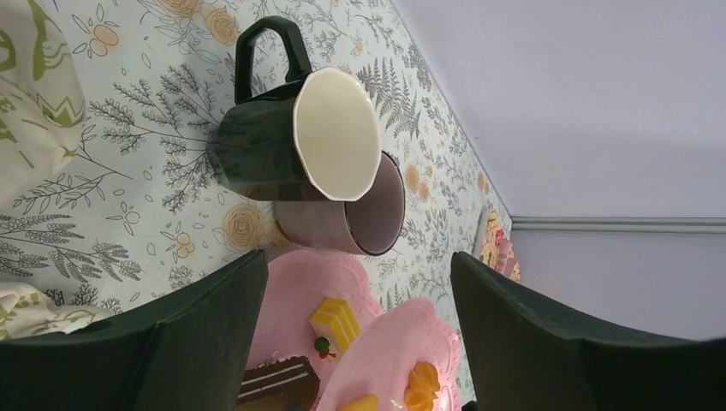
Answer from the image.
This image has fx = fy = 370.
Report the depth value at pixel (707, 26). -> 433mm
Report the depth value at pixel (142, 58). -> 241mm
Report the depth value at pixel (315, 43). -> 373mm
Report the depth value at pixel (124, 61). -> 232mm
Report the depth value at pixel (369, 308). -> 415mm
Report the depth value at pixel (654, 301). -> 768mm
